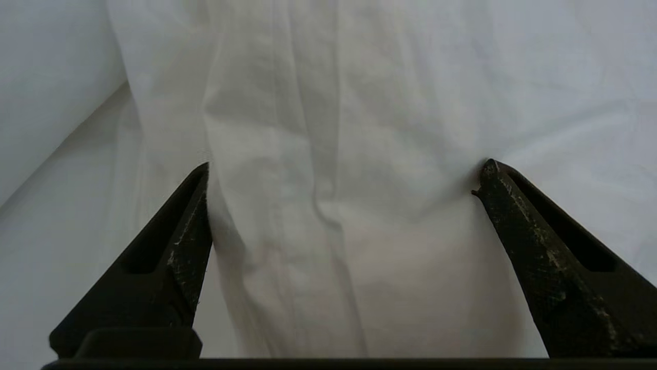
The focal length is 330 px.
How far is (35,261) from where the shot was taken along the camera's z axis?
0.565 feet

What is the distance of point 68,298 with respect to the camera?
0.171 meters

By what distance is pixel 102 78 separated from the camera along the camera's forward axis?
16.5cm

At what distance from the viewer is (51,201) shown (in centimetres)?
18.0

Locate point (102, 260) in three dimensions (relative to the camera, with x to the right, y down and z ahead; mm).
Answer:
(-122, 41, 178)

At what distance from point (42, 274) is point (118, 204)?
0.161ft

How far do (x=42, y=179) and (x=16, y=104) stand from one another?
0.056m

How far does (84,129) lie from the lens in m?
0.192

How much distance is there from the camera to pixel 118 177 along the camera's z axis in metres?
0.190

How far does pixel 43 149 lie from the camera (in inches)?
6.42

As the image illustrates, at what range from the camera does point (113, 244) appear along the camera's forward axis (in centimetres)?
18.0

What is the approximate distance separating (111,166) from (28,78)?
6.0 centimetres

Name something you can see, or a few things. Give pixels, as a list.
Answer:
- duvet [333,103]

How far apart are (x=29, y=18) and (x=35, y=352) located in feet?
0.508

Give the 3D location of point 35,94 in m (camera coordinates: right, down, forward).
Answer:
(-0.129, -0.040, 0.145)
